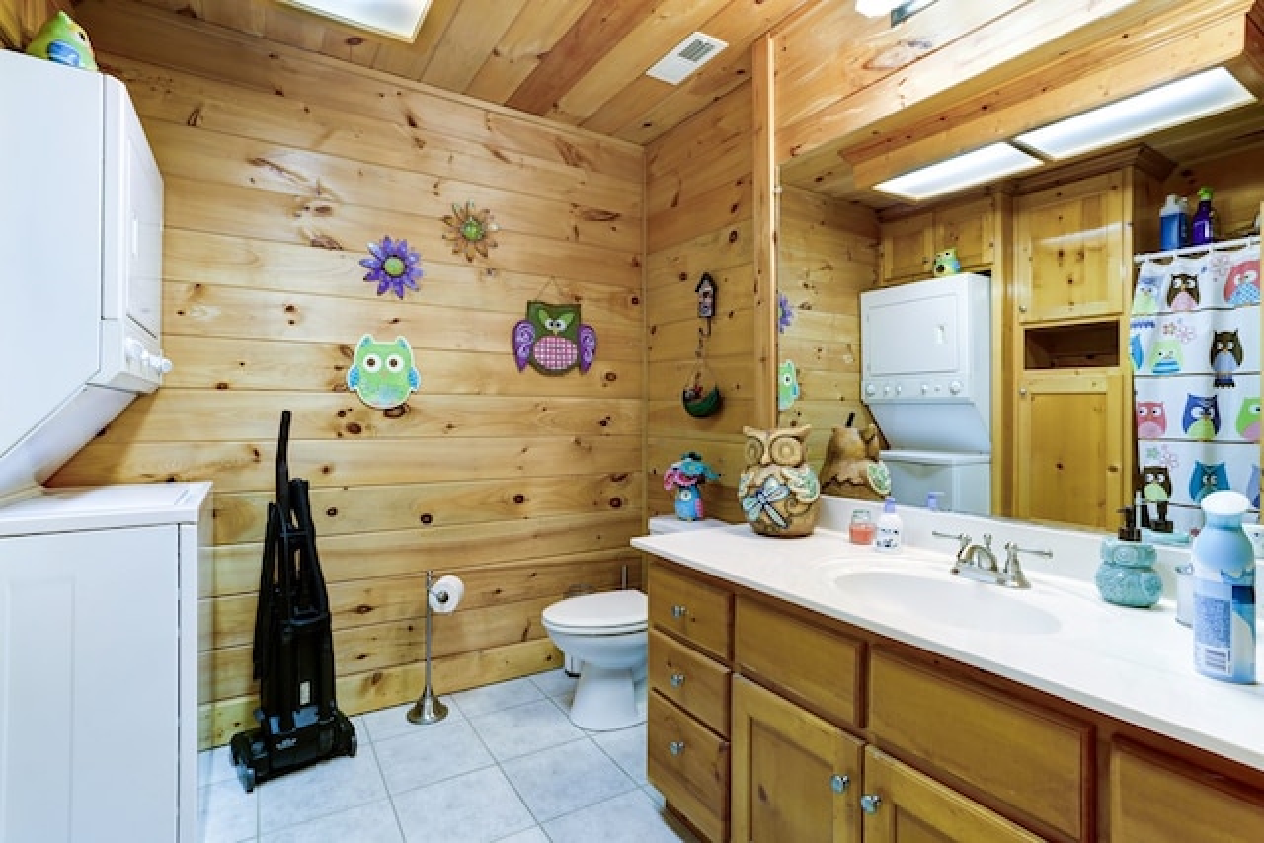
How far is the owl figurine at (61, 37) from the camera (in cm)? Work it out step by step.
Endpoints: (25, 48), (97, 68)
Physical size ≈ 16.9 cm
Size in the image = sqrt((97 - 25)^2 + (68 - 48)^2) = 75 px
Focal length ≈ 610 px
Depth = focal length * physical size / size in the image = 610 * 16.9 / 75 = 137.5 cm
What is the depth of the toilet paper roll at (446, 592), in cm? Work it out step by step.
Endpoints: (446, 574), (446, 614)
Physical size ≈ 15.6 cm
Size in the image = 614 - 574 = 40 px
Depth = focal length * physical size / size in the image = 610 * 15.6 / 40 = 237.9 cm
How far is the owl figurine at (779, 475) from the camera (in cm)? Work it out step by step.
Endpoints: (779, 428), (779, 538)
Physical size ≈ 32.9 cm
Size in the image = 538 - 428 = 110 px
Depth = focal length * physical size / size in the image = 610 * 32.9 / 110 = 182.4 cm
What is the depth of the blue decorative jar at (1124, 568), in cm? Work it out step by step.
Endpoints: (1130, 540), (1130, 608)
Physical size ≈ 13.0 cm
Size in the image = 608 - 540 = 68 px
Depth = focal length * physical size / size in the image = 610 * 13.0 / 68 = 116.6 cm
